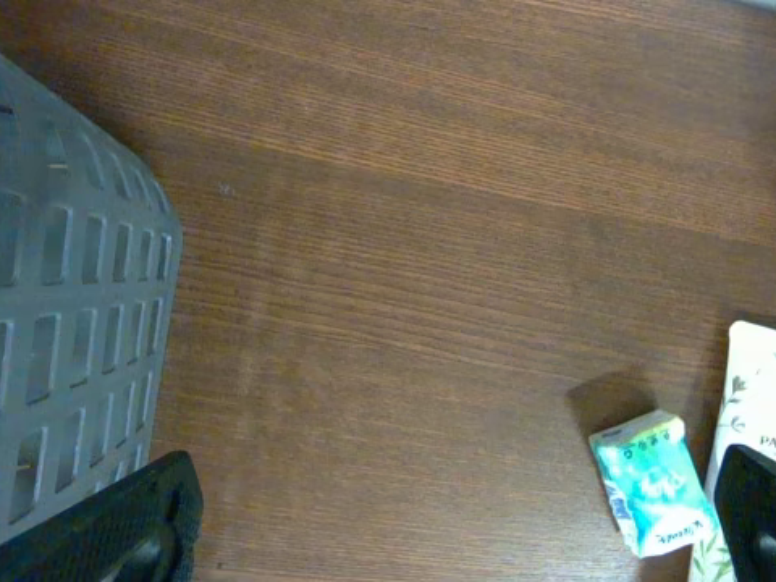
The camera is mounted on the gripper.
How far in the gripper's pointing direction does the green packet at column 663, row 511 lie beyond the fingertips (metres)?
about 0.141 m
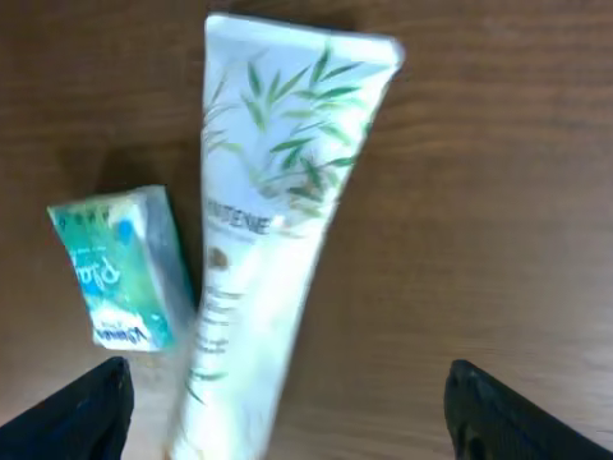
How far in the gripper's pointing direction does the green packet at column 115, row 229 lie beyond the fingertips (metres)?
about 0.086 m
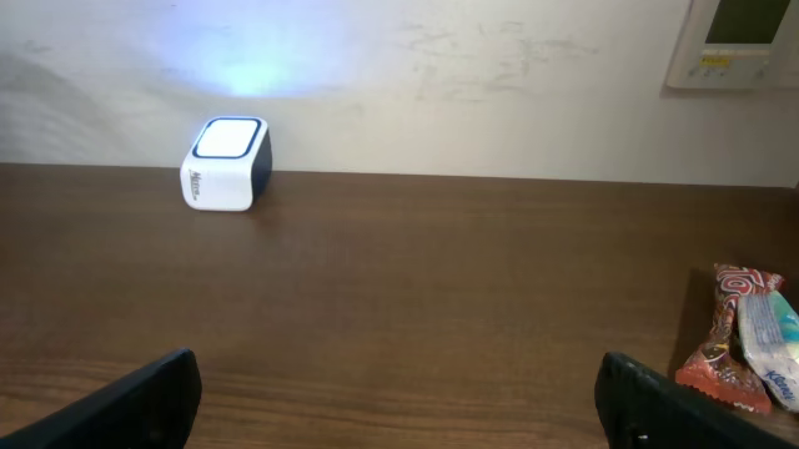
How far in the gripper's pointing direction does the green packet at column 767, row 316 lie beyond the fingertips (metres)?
about 0.159 m
